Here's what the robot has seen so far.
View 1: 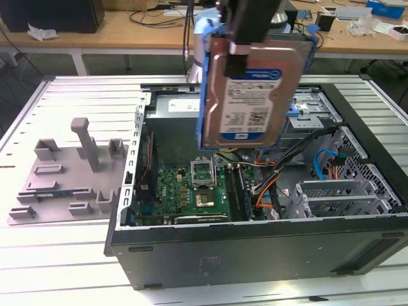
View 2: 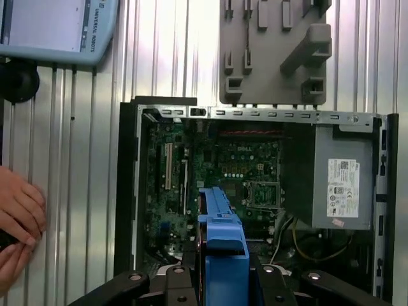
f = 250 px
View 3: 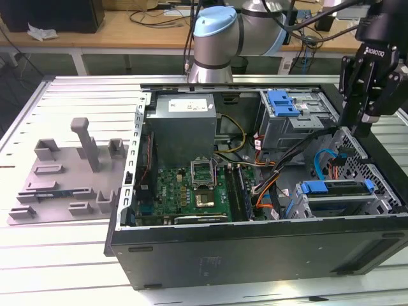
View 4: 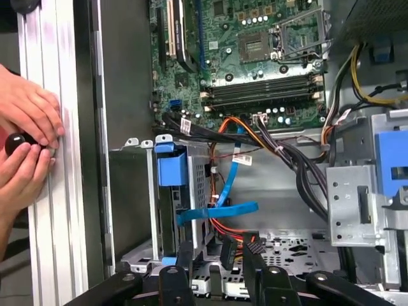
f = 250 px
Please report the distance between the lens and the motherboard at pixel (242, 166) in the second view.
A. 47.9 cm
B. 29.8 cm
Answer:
A
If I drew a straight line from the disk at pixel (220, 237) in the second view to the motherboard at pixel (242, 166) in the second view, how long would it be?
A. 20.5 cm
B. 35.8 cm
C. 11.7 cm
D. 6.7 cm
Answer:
B
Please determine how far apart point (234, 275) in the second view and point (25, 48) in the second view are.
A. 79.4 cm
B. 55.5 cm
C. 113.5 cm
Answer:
B
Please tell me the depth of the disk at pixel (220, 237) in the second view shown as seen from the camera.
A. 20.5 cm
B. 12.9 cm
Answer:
B
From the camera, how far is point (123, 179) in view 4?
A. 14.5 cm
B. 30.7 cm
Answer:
B
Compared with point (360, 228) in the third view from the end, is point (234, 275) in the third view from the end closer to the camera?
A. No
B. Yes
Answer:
B
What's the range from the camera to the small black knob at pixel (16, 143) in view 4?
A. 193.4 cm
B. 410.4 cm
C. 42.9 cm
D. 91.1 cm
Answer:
C
